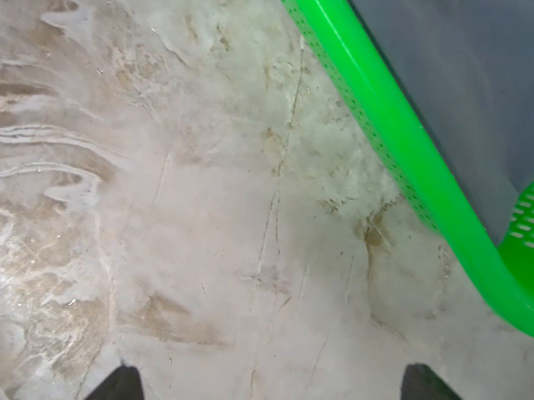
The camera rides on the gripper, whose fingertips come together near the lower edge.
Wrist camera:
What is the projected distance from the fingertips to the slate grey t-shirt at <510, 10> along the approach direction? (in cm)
Around 14.6 centimetres.
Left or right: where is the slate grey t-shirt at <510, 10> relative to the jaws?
Right.
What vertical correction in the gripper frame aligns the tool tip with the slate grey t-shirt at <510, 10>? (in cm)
Up: 8.3 centimetres.
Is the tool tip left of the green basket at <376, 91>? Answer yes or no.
Yes.
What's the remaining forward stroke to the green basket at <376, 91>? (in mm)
Around 76 millimetres.
